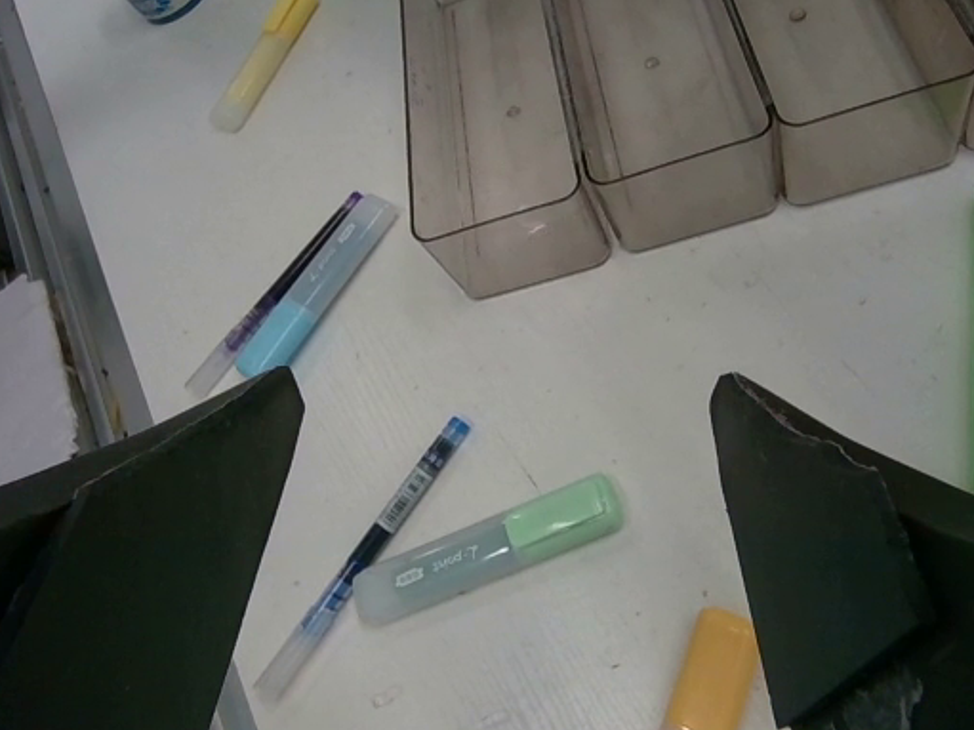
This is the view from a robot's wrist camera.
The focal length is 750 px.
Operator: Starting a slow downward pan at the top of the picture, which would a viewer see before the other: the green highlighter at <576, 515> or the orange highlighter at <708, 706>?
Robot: the green highlighter
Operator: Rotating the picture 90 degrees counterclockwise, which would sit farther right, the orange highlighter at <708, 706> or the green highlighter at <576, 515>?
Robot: the orange highlighter
